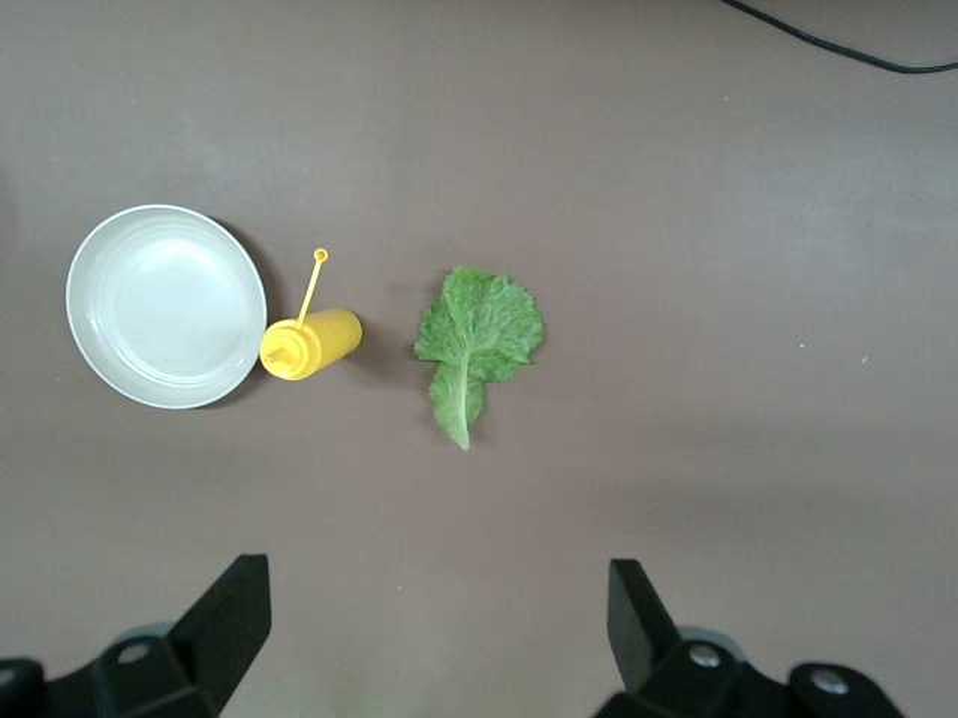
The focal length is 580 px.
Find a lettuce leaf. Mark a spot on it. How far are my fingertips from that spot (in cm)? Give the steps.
Where the fingertips would meet: at (444, 572), depth: about 16.4 cm
Lettuce leaf: at (476, 344), depth: about 55.9 cm
Ahead = object depth - fingertip depth = 55.9 - 16.4 = 39.5 cm
Right of the fingertips: about 0.5 cm
Down from the fingertips: about -7.6 cm
Total distance = sqrt(ahead^2 + right^2 + down^2) = sqrt(39.5^2 + 0.5^2 + (-7.6)^2) = 40.2 cm
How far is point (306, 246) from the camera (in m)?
0.57
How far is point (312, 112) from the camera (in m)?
0.55
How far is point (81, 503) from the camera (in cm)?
62.4
